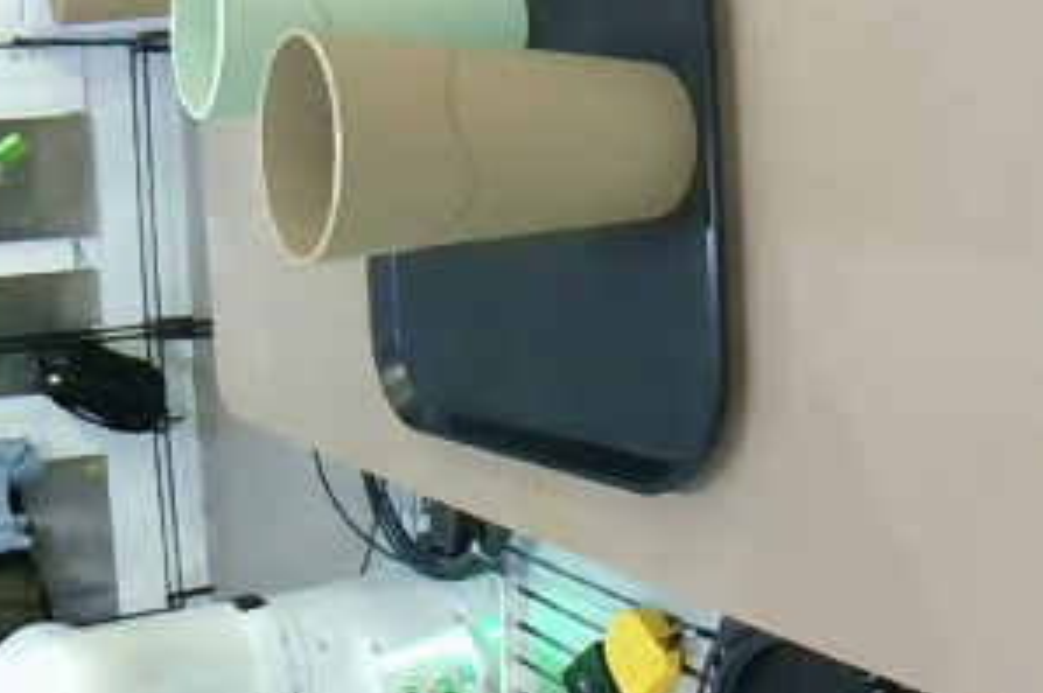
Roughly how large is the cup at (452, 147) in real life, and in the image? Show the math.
Real span ~ 17.2 cm
Edges: (260, 147), (694, 147)
Apparent span = 694 - 260 = 434 px
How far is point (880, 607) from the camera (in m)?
0.429
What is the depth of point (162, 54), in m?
4.243
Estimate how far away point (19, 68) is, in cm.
406.3
